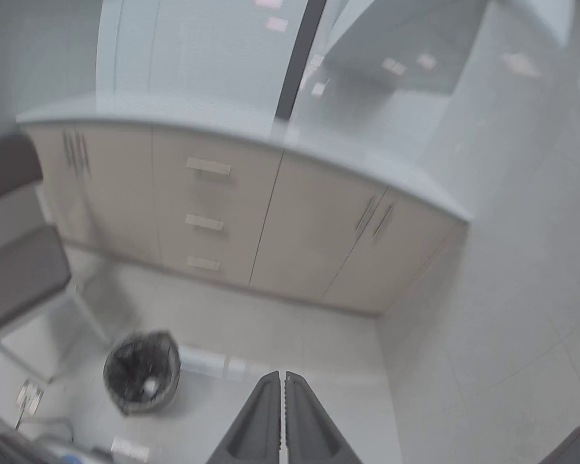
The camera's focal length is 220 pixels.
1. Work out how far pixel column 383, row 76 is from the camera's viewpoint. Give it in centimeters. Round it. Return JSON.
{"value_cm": 94}
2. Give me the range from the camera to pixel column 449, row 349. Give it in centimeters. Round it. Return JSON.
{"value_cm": 68}
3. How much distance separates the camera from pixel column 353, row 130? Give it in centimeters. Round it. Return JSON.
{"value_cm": 111}
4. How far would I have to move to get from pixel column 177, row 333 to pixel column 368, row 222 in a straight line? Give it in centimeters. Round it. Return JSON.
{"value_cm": 94}
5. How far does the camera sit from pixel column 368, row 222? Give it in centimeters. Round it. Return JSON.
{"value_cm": 81}
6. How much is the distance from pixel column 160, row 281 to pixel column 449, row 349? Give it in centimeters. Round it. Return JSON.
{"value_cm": 139}
